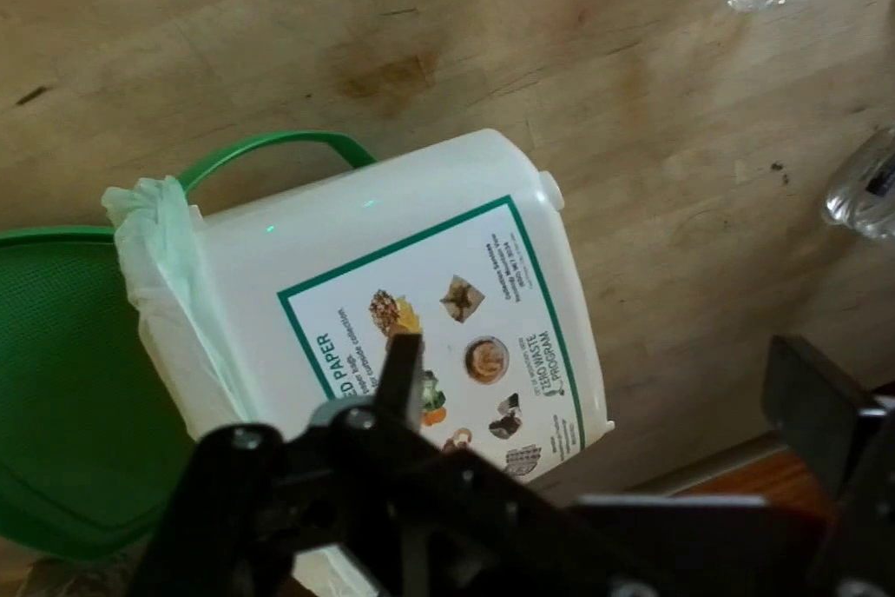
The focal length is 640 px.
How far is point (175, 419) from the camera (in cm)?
48.9
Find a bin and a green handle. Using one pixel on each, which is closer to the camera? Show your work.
Bin: at (363, 207), depth ~ 31.0 cm
Green handle: at (286, 136), depth ~ 37.6 cm
Comparison: 31.0 < 37.6
Answer: bin
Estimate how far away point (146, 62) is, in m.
0.400
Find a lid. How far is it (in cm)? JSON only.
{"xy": [41, 371], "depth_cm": 45.4}
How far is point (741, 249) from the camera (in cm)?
55.7
